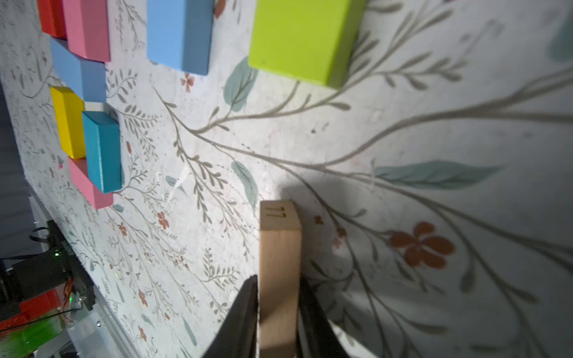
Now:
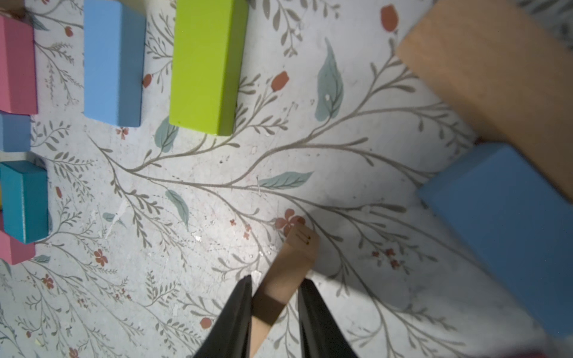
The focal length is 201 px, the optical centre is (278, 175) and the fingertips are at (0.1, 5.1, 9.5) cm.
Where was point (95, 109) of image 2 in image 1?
[159, 49]
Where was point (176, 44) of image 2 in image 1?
out of view
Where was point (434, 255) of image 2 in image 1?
out of view
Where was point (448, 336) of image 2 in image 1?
out of view
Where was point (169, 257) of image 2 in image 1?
[230, 240]
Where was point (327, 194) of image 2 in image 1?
[526, 213]
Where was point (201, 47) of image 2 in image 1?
out of view
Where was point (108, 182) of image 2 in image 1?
[171, 143]
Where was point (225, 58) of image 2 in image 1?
out of view
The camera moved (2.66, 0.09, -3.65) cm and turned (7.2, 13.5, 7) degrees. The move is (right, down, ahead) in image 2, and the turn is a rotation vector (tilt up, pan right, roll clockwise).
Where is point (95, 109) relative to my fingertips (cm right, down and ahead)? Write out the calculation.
In image 1: (159, 49)
Lens distortion: small
Corrected for the turn = (159, 49) rotated by (-7.2, -13.5, -7) degrees = (79, 81)
Disparity in y = 81 - 109 = -28 px
Pixels from centre = 81 - 175 = -94 px
Depth = (focal length · move down - pixels from centre · move ahead) / disparity = (201 · 0.09 - (-94) · (-3.65)) / (-28) = (18.09 - 343.1) / (-28) = -325.01 / (-28) = 11.6 cm
Right of the camera ≈ -10.6 cm
Down from the camera ≈ -3.6 cm
Offset = (right, down, depth) - fingertips = (-10.6, -3.6, 11.6) - (0.1, 5.1, 9.5) = (-10.7, -8.7, 2.1) cm
Between the fingers? no
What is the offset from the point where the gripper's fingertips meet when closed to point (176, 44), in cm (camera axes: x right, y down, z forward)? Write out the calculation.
In image 1: out of view, so can't triangulate
Depth ≈ 9.7 cm
Right of the camera ≈ -4.9 cm
Down from the camera ≈ -5.9 cm
Offset = (right, down, depth) - fingertips = (-4.9, -5.9, 9.7) - (0.1, 5.1, 9.5) = (-5.0, -11.0, 0.2) cm
Between the fingers? no
